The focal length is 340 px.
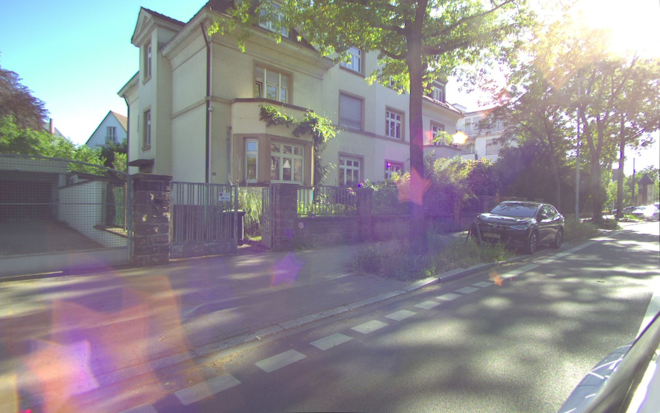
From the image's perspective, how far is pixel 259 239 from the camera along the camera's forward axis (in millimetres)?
10698

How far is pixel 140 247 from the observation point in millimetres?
6885

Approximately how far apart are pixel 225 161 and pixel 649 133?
120ft

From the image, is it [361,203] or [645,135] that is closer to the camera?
[361,203]

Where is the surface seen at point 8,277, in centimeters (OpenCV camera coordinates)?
(-533, 121, 573)

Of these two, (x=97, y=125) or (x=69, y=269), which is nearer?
(x=69, y=269)

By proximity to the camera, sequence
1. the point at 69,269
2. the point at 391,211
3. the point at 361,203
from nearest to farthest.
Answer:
the point at 69,269 < the point at 361,203 < the point at 391,211

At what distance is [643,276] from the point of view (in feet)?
23.7

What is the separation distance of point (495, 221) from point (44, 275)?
1147 centimetres

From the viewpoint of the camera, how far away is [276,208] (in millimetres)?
9346

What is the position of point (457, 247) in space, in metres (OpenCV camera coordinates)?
(3.29, 1.09, 8.55)

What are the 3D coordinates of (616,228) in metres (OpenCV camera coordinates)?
(18.91, 1.61, 22.18)

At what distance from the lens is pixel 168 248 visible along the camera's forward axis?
7229mm

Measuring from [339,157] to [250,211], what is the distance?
7.27m

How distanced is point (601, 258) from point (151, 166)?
696 inches

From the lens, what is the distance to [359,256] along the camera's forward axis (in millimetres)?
7779

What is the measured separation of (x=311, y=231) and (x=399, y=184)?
4.59m

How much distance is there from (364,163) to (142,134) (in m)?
11.8

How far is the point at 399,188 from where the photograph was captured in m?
13.0

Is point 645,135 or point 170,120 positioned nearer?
point 170,120

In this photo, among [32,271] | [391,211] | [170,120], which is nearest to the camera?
[32,271]

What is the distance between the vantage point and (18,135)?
25169 mm

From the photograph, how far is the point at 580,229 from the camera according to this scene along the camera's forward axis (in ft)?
50.4
